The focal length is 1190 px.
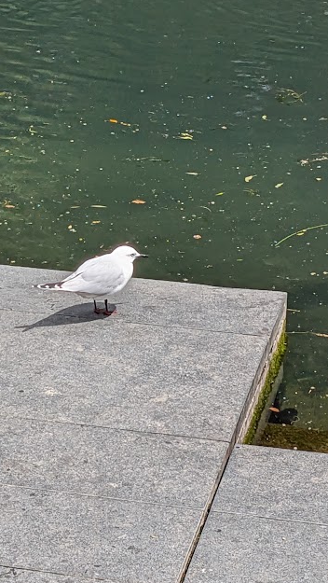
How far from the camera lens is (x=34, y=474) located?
13.9 feet

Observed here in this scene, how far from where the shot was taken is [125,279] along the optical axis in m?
5.51

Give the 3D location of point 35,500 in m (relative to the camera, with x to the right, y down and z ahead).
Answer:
(-0.44, 0.71, 4.07)

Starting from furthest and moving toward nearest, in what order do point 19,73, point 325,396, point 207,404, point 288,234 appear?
point 19,73 > point 288,234 > point 325,396 > point 207,404

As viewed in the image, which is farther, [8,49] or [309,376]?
[8,49]

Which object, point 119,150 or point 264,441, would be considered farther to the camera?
point 119,150

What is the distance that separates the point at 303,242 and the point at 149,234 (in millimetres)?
941

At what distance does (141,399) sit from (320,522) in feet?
3.31

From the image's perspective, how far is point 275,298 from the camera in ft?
19.0

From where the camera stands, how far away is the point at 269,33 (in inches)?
437

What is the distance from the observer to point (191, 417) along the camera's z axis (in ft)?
15.3

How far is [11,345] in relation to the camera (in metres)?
5.26

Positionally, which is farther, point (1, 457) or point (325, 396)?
point (325, 396)

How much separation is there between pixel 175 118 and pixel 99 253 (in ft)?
7.63

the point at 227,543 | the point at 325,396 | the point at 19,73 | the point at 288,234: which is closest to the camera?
the point at 227,543

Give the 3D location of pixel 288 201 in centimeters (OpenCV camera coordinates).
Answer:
(81, -59, 783)

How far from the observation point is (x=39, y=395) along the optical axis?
4.82m

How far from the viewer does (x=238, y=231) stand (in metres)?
7.42

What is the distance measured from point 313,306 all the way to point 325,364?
569 mm

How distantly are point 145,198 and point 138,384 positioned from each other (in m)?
3.06

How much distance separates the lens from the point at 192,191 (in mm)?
7941

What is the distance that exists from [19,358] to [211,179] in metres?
3.30

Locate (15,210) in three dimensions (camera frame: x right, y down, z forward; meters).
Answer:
(-0.95, -0.52, 7.63)
